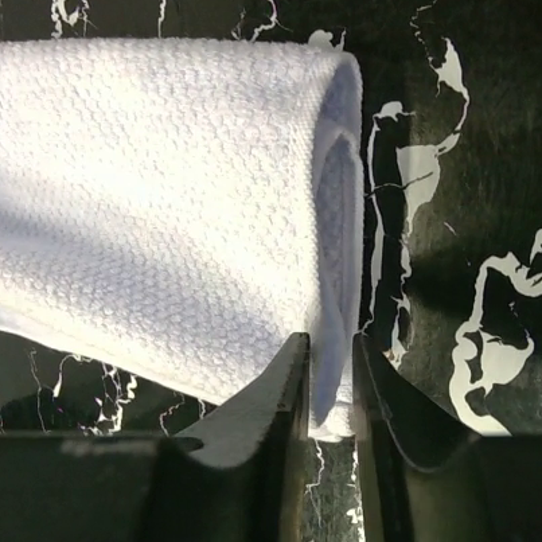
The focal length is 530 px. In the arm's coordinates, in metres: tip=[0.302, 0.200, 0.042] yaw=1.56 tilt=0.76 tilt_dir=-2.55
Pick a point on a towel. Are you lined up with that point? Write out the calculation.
Towel: pixel (129, 206)
Spot straight below the gripper: (330, 347)
Error right in the image ~ -0.075 m
Error up in the image ~ 0.036 m
Image right, in the arm's axes = (cos(yaw), sin(yaw)) = (cos(1.56), sin(1.56)) = (0.011, 1.000)
Image up, in the arm's axes = (-sin(yaw), cos(yaw)) = (-1.000, 0.011)
Move = error right * image right + error up * image up = -0.075 * (0.011, 1.000) + 0.036 * (-1.000, 0.011) = (-0.037, -0.075) m
Target = tip + move = (0.302, 0.200) + (-0.037, -0.075) = (0.265, 0.125) m
Length of the move = sqrt((-0.037)**2 + (-0.075)**2) = 0.084 m
Lined up (within 0.02 m)? 0.084 >= 0.02, so no
